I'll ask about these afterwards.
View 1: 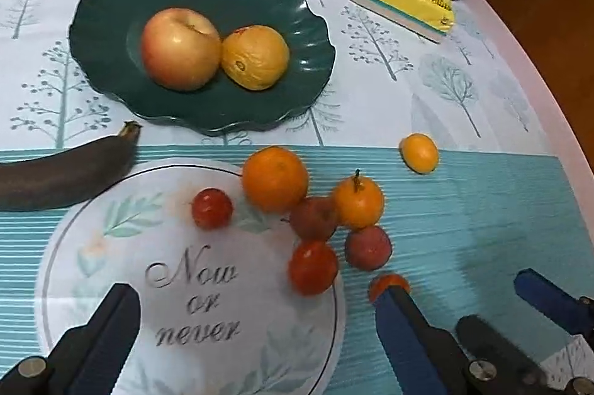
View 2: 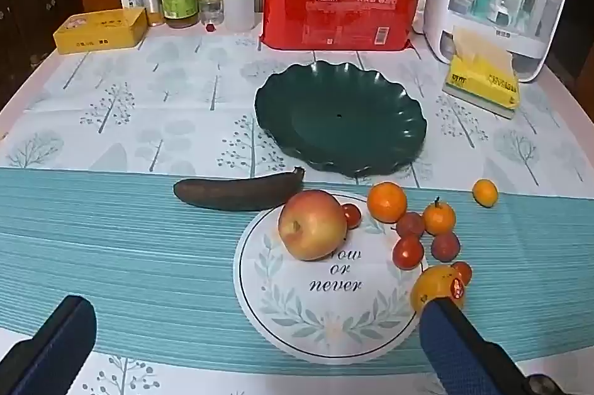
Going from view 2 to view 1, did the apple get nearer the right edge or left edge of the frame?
left edge
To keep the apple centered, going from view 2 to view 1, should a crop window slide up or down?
up
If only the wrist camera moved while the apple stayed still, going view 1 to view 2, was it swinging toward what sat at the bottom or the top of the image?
the top
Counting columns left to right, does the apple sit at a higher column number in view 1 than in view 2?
no
